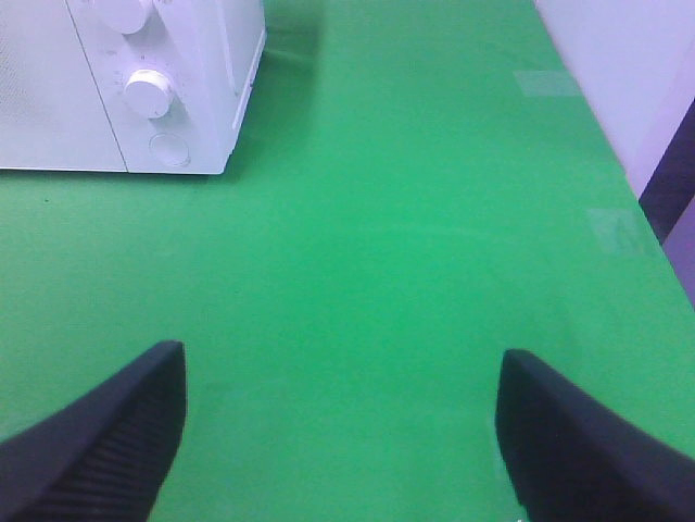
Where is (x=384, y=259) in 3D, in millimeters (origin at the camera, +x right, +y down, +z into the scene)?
(32, 15, 467)

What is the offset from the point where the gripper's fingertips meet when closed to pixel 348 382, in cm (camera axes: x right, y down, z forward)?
(0.0, 6.9, 26.9)

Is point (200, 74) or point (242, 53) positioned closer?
point (200, 74)

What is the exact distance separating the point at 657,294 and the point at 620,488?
1.386 ft

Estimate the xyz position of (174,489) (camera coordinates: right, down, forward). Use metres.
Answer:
(-0.108, 0.154, 0.340)

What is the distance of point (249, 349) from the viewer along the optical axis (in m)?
0.406

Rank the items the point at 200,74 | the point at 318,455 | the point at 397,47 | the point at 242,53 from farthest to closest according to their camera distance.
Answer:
1. the point at 397,47
2. the point at 242,53
3. the point at 200,74
4. the point at 318,455

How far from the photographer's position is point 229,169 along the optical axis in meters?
0.544

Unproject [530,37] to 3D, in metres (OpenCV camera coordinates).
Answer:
(0.242, -0.271, 0.727)

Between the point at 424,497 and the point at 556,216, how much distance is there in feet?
0.931

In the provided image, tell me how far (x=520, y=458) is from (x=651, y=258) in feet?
1.384

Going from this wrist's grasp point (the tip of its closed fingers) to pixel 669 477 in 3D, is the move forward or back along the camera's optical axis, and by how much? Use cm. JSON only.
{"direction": "back", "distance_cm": 4.7}

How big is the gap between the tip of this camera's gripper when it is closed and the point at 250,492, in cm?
25.9

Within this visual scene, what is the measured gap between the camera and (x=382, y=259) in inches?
18.37

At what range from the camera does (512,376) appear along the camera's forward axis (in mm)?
117

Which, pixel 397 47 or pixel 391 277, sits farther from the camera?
pixel 397 47

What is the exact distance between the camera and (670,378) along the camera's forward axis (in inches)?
15.40

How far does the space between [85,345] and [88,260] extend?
8.5 cm

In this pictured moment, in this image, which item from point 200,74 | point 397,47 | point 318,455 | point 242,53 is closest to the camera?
point 318,455

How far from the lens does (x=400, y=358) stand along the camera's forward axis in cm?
40.2

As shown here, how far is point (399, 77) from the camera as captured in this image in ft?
2.174

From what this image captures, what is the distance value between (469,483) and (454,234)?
214mm

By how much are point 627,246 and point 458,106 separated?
24.5 cm

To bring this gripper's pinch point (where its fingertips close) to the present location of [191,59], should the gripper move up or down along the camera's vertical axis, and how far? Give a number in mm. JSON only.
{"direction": "up", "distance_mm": 175}

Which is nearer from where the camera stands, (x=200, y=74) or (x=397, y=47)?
(x=200, y=74)

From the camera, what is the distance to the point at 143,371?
0.098 meters

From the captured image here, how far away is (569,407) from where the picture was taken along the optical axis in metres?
0.095
